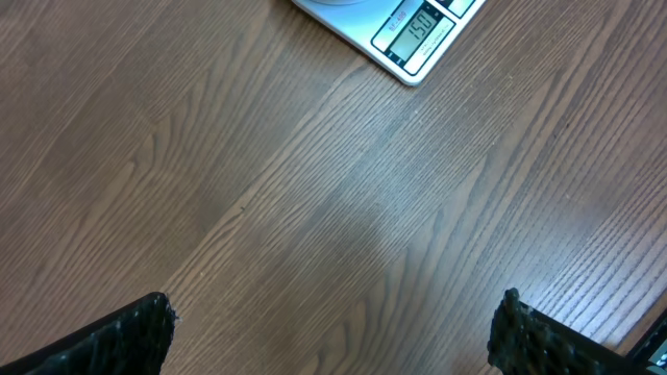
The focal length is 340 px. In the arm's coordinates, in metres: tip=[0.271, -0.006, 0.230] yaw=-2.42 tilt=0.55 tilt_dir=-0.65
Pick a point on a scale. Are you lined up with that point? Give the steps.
Scale: at (403, 31)
Spot straight below the gripper: (361, 243)
Gap right in the image ~ 0.041 m
Gap up in the image ~ 0.207 m
Image right, in the arm's axes = (cos(yaw), sin(yaw)) = (cos(-2.42), sin(-2.42)) = (-0.751, -0.661)
Image up, in the arm's axes = (-sin(yaw), cos(yaw)) = (0.661, -0.751)
Move = gap right * image right + gap up * image up = 0.041 * (-0.751, -0.661) + 0.207 * (0.661, -0.751) = (0.106, -0.183) m
New position = tip + move = (0.271, -0.006) + (0.106, -0.183) = (0.377, -0.189) m
Distance to move = sqrt(0.106**2 + (-0.183)**2) = 0.211 m
Lined up (within 0.02 m)? 0.211 >= 0.02, so no
